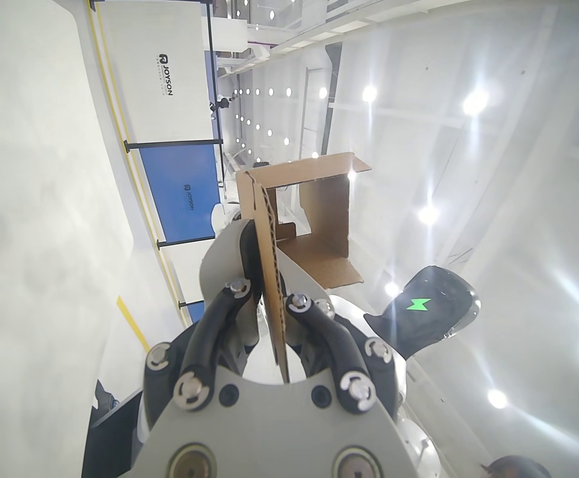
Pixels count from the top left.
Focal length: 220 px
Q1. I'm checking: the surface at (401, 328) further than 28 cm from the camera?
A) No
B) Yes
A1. B

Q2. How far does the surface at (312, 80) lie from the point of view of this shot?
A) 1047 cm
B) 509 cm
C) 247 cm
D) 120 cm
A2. B

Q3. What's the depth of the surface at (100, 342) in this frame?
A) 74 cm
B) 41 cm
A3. B

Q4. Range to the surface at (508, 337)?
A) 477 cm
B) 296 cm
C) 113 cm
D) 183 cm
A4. B

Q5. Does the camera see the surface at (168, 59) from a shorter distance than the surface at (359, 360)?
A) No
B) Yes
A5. A

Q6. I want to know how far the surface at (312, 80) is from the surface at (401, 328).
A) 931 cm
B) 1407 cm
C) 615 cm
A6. C

